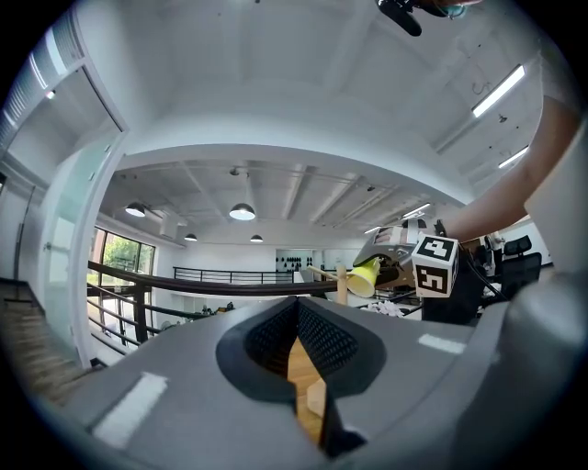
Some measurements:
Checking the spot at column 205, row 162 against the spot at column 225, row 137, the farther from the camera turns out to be the spot at column 205, row 162.
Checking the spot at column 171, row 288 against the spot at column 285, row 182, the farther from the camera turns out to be the spot at column 285, row 182.
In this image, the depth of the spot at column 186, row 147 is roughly 3.2 ft.
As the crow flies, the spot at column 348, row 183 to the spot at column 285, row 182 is 6.1 ft.
